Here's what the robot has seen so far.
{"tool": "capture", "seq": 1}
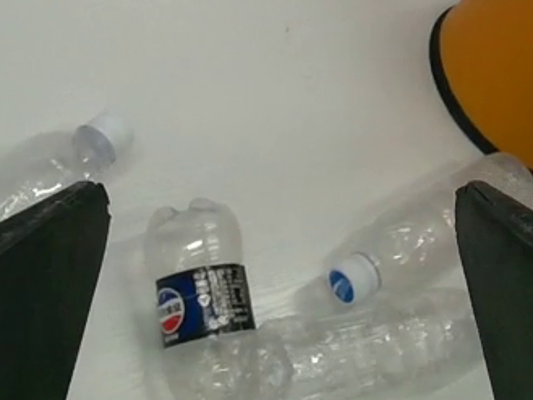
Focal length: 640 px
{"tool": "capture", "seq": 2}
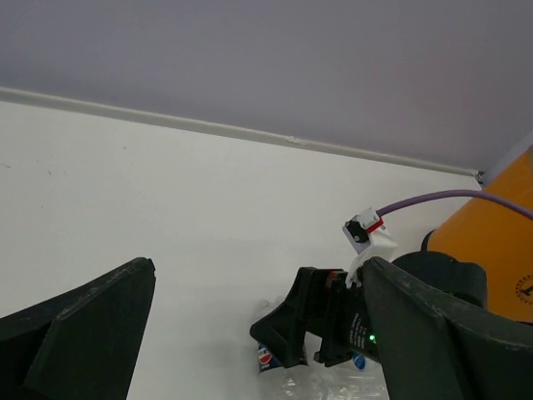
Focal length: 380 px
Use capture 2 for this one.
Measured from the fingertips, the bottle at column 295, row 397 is 357 millimetres away.
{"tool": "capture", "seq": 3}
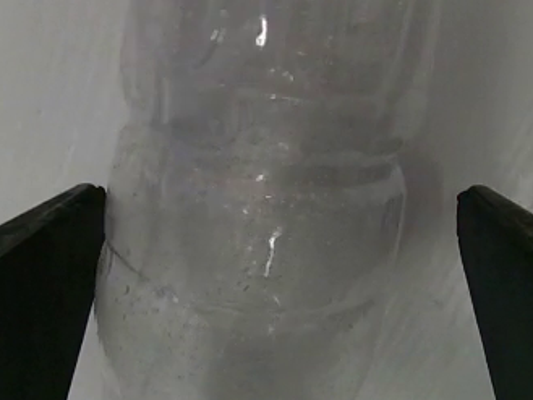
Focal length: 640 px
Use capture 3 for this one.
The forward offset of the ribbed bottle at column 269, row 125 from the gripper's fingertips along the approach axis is 15 millimetres.
